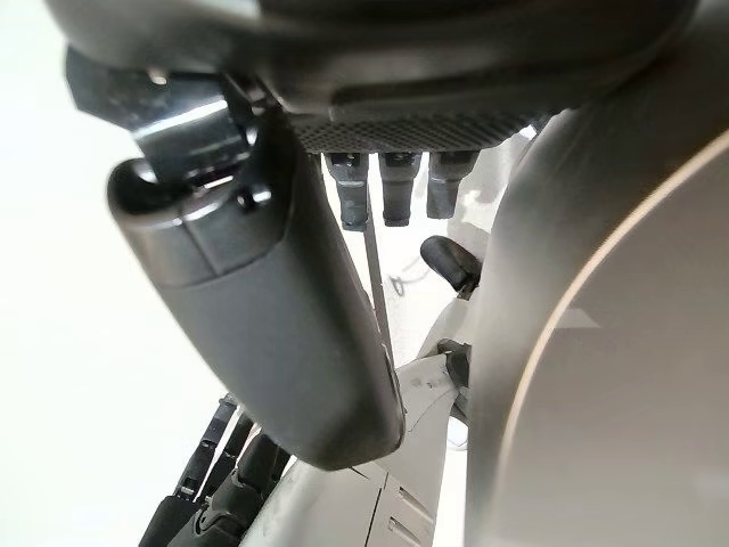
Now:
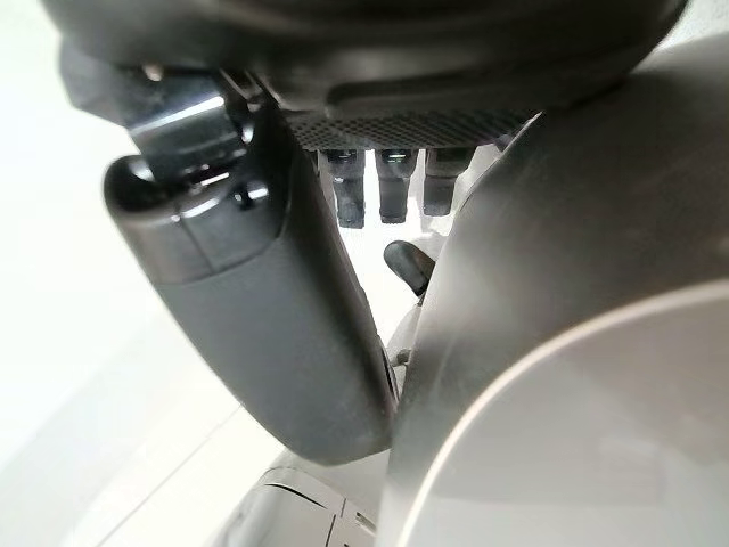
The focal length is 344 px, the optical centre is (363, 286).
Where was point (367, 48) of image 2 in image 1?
on the gripper
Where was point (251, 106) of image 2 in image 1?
on the gripper
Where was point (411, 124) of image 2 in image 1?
on the gripper
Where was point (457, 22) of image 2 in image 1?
on the gripper
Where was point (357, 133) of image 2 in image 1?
on the gripper
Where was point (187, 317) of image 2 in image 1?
on the gripper
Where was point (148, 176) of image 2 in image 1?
on the gripper
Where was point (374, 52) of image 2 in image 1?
on the gripper
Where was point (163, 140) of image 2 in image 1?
on the gripper
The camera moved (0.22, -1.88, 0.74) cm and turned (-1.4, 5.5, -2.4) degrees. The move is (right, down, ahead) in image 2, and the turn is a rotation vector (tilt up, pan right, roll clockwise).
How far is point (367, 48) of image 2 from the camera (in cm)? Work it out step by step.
In image 1: it moves with the camera, so can't triangulate
Estimated depth ~ 4.9 cm
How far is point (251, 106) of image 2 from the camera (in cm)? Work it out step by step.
In image 1: it moves with the camera, so can't triangulate
Estimated depth ~ 5.3 cm
